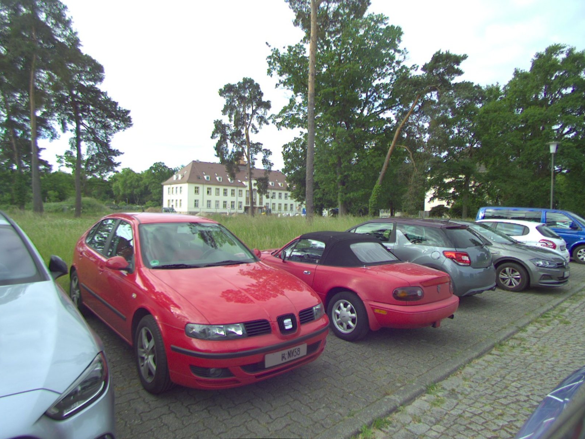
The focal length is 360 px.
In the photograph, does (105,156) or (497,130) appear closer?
(105,156)

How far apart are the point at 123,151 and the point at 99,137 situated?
10.8 feet

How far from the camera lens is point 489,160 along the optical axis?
5758 cm

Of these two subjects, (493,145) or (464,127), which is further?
(464,127)

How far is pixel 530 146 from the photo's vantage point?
56.8 m

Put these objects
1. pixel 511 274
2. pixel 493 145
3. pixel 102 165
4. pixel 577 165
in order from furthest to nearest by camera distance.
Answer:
1. pixel 577 165
2. pixel 493 145
3. pixel 102 165
4. pixel 511 274

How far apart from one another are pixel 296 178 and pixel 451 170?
1188 inches

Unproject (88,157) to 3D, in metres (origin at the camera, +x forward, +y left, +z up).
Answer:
(42.20, 24.70, 7.16)

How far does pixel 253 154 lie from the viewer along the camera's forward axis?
58.0m

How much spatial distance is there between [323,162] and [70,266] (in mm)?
45645

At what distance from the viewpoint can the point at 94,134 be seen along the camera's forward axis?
41835 millimetres

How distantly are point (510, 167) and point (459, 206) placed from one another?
11.2 meters

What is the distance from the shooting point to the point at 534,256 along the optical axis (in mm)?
7996

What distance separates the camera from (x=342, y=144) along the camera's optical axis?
43496mm

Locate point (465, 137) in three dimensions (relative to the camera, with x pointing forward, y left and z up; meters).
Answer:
(52.82, -24.22, 11.14)

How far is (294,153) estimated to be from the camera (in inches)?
2837

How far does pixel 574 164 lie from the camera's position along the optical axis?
63.3m

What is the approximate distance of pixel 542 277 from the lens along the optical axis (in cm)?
787

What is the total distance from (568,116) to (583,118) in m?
1.66

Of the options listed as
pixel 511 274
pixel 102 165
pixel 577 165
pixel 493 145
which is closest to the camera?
pixel 511 274

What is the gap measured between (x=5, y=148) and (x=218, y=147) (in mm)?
27299

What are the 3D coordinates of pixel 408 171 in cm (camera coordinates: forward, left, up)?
(4440, -1376, 559)

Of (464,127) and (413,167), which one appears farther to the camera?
(464,127)
